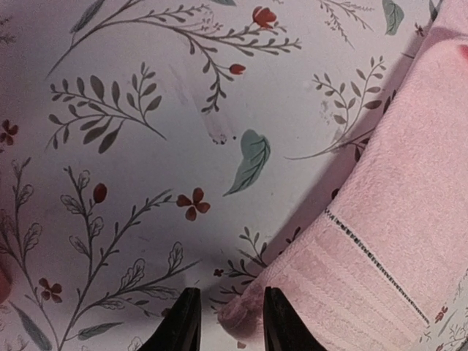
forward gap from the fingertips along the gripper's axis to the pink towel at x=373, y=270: 1.3 cm
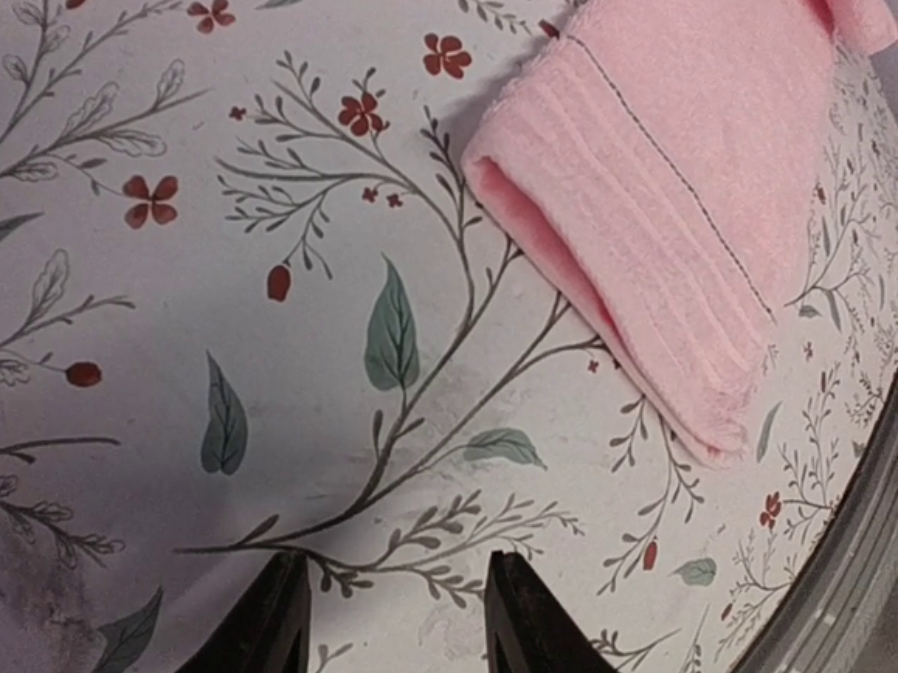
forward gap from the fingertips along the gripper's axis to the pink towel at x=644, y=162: 11.0 cm
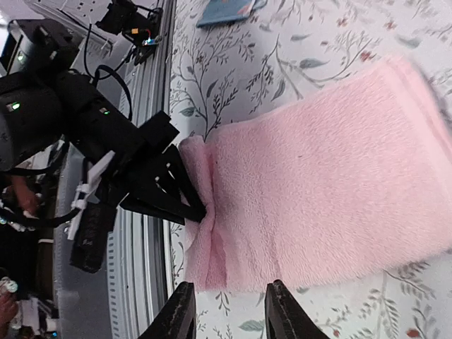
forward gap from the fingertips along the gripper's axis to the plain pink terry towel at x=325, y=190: 8.9 cm
